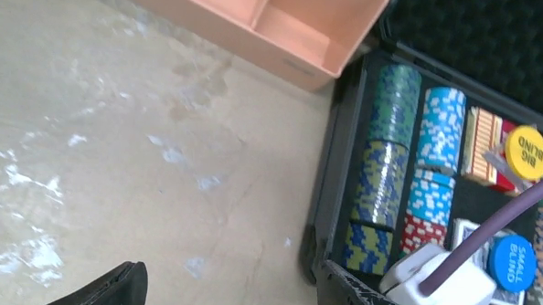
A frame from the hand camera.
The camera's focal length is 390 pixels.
How far is the case located at (520, 42) from the end effector fingertips (inches)? Roughly is fine. Tell me briefly.
15 inches from the fingertips.
